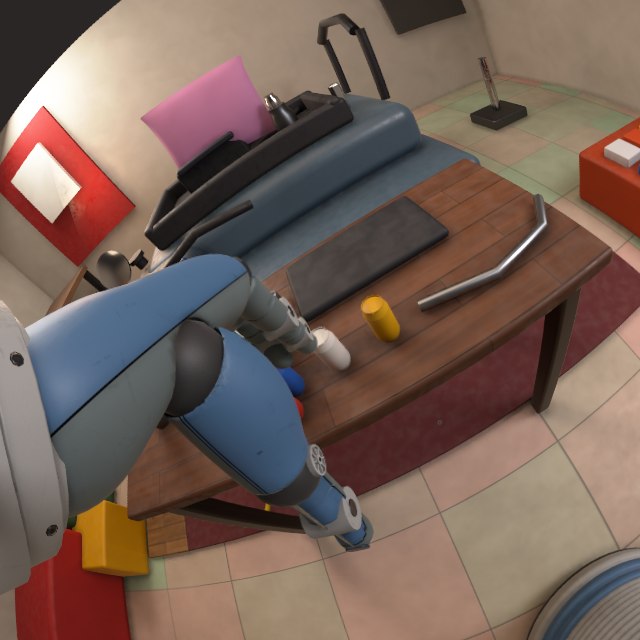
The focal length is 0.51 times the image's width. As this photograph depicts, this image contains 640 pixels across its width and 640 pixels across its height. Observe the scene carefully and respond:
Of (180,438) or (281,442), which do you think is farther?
(180,438)

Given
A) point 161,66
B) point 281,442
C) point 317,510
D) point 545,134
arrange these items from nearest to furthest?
point 281,442 < point 317,510 < point 545,134 < point 161,66

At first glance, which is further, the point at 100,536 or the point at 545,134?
the point at 545,134

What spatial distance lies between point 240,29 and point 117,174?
1887mm

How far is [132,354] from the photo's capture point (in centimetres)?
8.2

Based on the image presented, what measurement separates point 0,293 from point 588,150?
17.354 feet

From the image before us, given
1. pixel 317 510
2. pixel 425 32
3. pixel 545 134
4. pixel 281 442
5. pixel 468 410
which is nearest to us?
pixel 281 442

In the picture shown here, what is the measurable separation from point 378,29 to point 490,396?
3473 mm

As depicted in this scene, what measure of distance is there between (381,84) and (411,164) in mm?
532

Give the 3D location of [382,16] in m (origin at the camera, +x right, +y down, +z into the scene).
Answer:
(0.634, -3.079, 2.248)

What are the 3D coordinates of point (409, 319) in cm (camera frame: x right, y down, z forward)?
(15.8, -0.1, 56.1)

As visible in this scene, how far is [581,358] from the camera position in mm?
986

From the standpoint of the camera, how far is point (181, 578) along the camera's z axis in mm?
1230

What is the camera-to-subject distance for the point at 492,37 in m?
2.41

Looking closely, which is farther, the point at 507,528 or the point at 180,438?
the point at 507,528

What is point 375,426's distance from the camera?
4.247 feet

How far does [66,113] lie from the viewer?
2051 millimetres

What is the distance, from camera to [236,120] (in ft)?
5.48

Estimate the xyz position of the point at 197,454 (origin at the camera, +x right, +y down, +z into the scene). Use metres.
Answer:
(-0.259, 0.284, 0.616)

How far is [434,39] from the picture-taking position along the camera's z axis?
8.143 feet

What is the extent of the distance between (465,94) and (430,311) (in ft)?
12.04

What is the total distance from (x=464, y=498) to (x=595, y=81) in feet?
11.71

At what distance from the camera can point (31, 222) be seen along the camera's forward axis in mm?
2549
